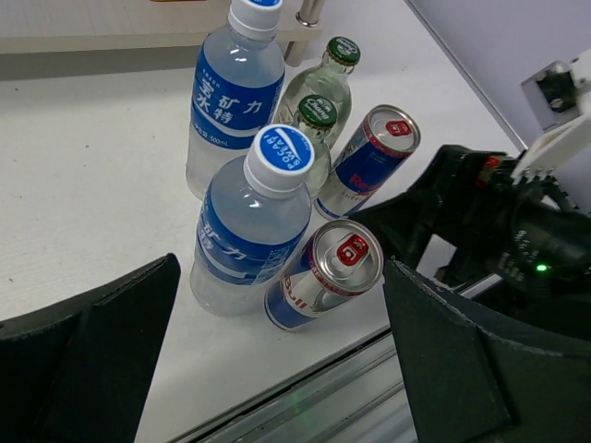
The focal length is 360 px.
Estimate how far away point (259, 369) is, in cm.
31.4
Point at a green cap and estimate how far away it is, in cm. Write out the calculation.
Location: (343, 50)
Edge pixels: (329, 43), (359, 58)
Apparent size = sqrt((359 - 329)^2 + (58 - 43)^2) = 34 px
Real size: about 2.6 cm
Distance = focal length * real size / apparent size = 360 * 2.6 / 34 = 27.5 cm
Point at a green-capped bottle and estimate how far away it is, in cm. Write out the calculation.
Location: (325, 80)
Edge pixels: (298, 74), (350, 98)
Apparent size = sqrt((350 - 298)^2 + (98 - 74)^2) = 57 px
Real size: about 5.0 cm
Distance = focal length * real size / apparent size = 360 * 5.0 / 57 = 31.6 cm
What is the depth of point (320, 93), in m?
0.305
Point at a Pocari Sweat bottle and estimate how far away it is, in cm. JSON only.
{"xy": [241, 66], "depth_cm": 23.4}
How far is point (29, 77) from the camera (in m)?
0.369
